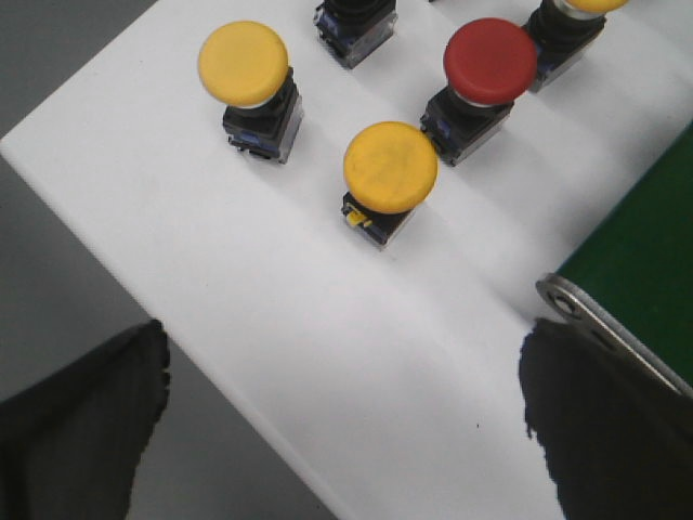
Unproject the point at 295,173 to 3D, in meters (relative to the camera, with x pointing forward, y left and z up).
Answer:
(0.291, 0.029, 0.034)

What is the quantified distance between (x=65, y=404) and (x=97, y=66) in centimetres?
28.5

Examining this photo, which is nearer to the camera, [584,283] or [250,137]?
[584,283]

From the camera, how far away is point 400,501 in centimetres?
25.3

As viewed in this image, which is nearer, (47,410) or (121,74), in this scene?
(47,410)

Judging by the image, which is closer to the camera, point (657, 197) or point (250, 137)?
point (657, 197)

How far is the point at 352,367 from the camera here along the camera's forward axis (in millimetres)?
268

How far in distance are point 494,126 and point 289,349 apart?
0.501 feet

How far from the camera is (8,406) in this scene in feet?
0.23

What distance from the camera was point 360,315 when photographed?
0.27 meters

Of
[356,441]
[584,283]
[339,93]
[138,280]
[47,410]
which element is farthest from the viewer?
[339,93]

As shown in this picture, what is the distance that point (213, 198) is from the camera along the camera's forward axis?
28.9 cm

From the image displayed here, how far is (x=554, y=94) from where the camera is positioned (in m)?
0.30

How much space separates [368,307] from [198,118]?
142mm

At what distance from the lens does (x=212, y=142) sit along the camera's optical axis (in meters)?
0.30

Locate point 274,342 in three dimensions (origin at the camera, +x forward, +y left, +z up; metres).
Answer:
(0.272, 0.037, -0.055)

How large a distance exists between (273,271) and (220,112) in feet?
0.32

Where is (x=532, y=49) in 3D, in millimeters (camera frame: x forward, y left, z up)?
(222, -77, 77)

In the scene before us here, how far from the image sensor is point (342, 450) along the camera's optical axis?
0.26 metres

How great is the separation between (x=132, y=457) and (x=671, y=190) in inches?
8.43

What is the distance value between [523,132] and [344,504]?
21.1 cm

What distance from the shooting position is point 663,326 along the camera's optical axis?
202 mm

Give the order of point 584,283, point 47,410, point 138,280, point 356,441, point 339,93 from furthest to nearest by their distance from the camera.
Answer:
point 339,93 > point 138,280 > point 356,441 > point 584,283 > point 47,410
